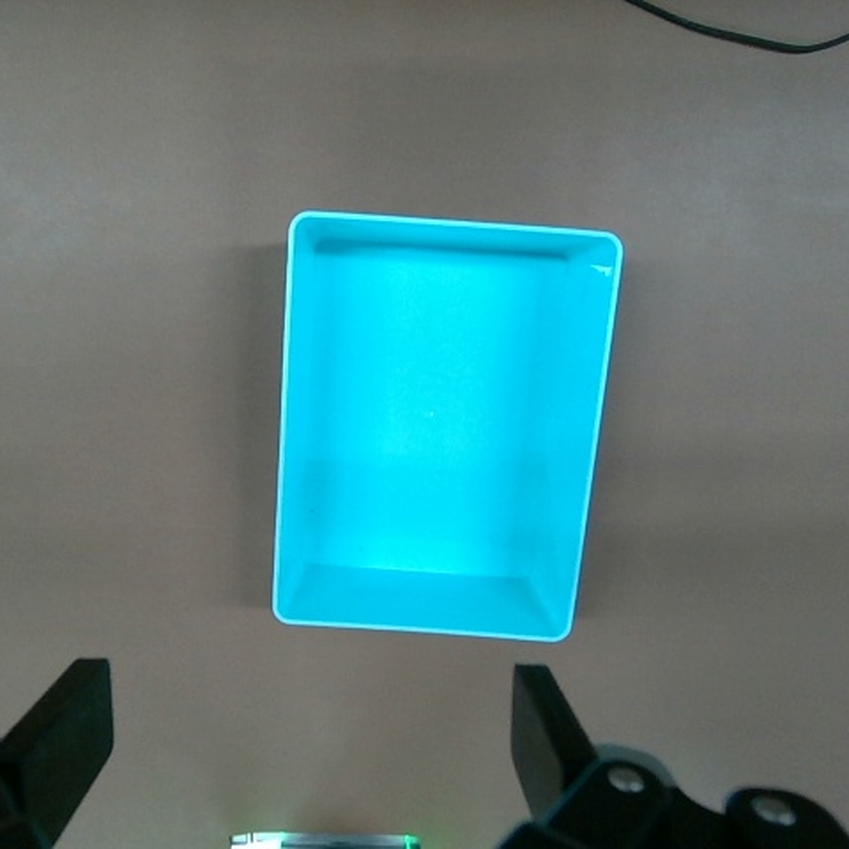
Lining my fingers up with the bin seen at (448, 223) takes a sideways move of 7 cm right.
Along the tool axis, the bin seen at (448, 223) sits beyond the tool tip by 34 cm.
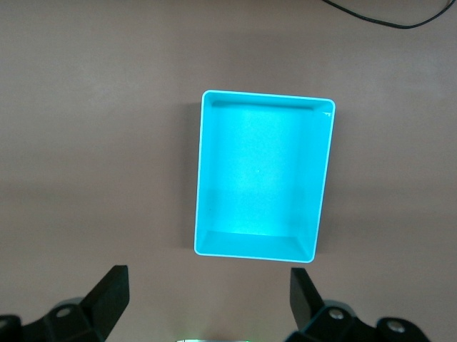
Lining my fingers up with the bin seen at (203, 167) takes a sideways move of 4 cm left.
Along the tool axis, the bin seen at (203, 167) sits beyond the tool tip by 41 cm.
